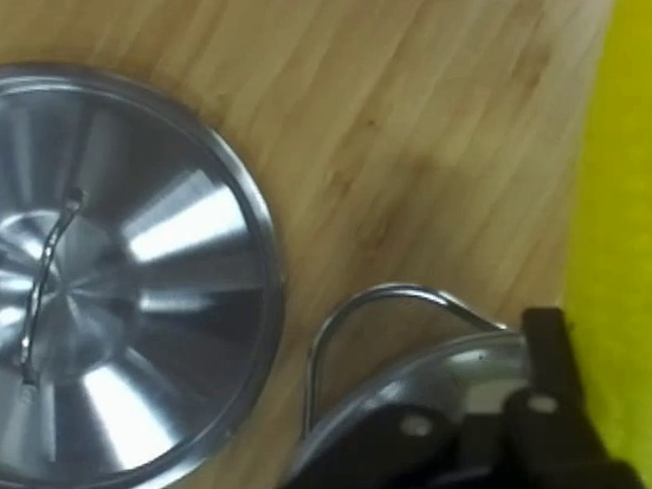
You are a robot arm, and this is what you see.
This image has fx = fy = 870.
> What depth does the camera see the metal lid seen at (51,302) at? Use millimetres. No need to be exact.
254 millimeters.
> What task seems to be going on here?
Handling a pot and its lid
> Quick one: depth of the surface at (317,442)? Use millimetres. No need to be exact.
247 millimeters.
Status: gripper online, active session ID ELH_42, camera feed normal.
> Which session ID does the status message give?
The session ID is ELH_42.
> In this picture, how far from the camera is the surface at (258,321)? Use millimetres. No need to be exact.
250 millimeters.
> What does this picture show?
A shiny metal lid and a metal pot with a loop handle sit on a wooden surface beside something bright yellow, with a black gripper in the foreground.
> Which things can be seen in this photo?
A metal lid, a metal pot, a black gripper, a wooden surface and a yellow area are in view.
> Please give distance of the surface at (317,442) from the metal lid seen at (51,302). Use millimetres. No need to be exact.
81 millimeters.
